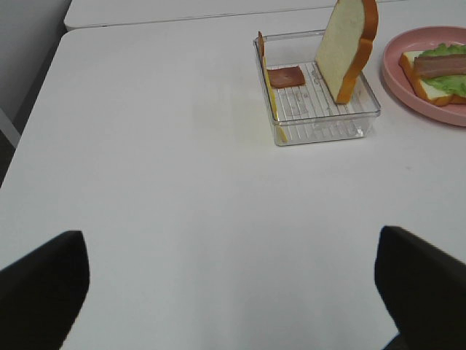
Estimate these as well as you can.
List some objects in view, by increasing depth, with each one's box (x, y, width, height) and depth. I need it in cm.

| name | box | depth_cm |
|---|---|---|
| bread slice | [316, 0, 63, 104] | 48.0 |
| green lettuce | [419, 43, 47, 54] | 48.7 |
| bread slice | [399, 51, 67, 55] | 49.4 |
| brown meat slice | [414, 54, 52, 24] | 50.6 |
| brown meat slice | [267, 66, 39, 22] | 55.5 |
| pink plate | [382, 26, 84, 100] | 58.1 |

